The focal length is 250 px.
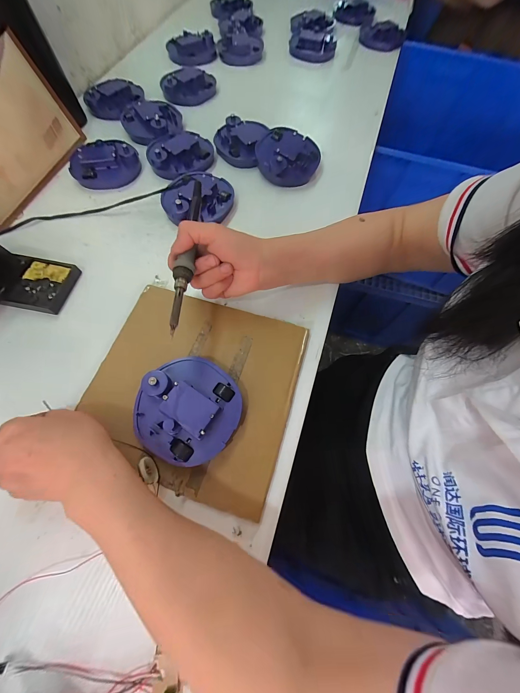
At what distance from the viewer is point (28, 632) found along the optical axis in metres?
0.215

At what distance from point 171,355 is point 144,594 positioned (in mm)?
206

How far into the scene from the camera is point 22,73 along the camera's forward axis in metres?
0.367

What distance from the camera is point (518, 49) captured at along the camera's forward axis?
76.1 cm

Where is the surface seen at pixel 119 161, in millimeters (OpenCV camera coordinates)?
(-229, -301, 417)

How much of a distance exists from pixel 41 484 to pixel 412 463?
1.040ft

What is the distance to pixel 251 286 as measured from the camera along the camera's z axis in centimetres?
29.5

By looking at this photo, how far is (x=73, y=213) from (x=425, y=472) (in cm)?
55.8

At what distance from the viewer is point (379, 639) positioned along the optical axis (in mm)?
154

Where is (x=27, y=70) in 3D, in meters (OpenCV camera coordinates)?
(-0.341, -0.403, 0.374)

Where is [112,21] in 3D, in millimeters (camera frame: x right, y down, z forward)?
(-296, -651, 514)

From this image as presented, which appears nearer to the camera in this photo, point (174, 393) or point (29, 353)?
point (174, 393)

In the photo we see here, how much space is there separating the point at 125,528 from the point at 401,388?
0.331m

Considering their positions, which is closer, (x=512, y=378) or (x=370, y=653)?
(x=370, y=653)

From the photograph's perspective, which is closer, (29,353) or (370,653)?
(370,653)

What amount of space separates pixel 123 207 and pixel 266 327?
0.973 feet

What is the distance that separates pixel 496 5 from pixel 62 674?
60.20 inches

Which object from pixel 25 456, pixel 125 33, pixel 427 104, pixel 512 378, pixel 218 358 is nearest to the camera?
pixel 512 378

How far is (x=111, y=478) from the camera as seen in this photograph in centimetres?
19.9

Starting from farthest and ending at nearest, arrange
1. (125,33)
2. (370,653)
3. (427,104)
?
1. (427,104)
2. (125,33)
3. (370,653)

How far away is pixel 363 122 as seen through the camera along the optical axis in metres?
0.818

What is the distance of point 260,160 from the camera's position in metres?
0.426

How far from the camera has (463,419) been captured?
0.207 metres
